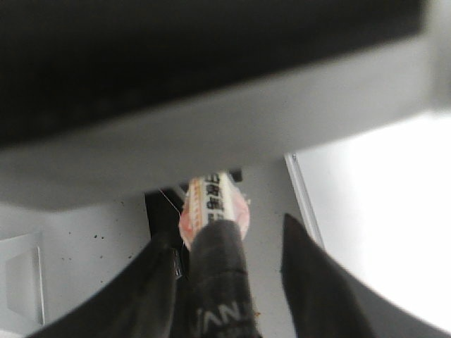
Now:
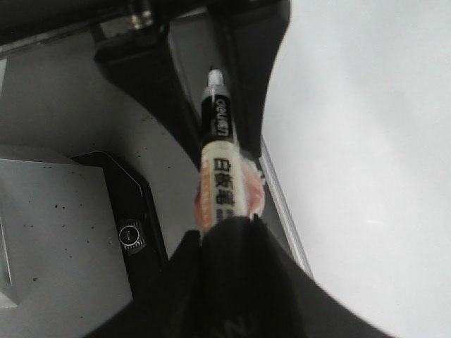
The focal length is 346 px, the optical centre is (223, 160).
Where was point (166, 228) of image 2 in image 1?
hidden
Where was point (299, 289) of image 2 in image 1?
on the gripper
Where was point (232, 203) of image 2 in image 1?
moved
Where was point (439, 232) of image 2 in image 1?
out of view
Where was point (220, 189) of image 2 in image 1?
moved
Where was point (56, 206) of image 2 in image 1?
[95, 236]
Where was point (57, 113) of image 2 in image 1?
hidden
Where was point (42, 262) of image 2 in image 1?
[76, 295]
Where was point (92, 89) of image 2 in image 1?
hidden
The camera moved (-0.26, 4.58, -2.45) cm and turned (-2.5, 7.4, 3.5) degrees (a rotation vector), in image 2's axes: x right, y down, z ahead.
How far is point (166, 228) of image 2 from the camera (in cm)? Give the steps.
In image 1: hidden, so can't triangulate
Estimated depth ≈ 108.9 cm
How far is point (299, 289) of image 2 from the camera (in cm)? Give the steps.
In image 1: it moves with the camera, so can't triangulate
Estimated depth ≈ 7.5 cm
